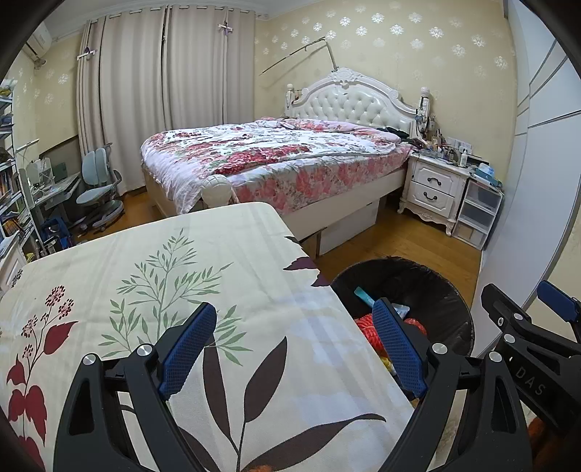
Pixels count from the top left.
For this image, determine the depth of the table seen at x=145, y=261. Answer: 11.5 inches
how about the point at x=116, y=267, is it farther than 5 inches from the camera Answer: yes
Compute the depth of the point at x=212, y=224 in camera coordinates. Answer: 15.1 inches
Please tell me the depth of the point at x=294, y=257 as seen from the camera. Answer: 12.4 inches
Out of the point at x=122, y=183 and the point at x=277, y=139, which is closer in? Answer: the point at x=277, y=139
Give the depth of the point at x=447, y=110 relative to the camera. Answer: 55.0 inches
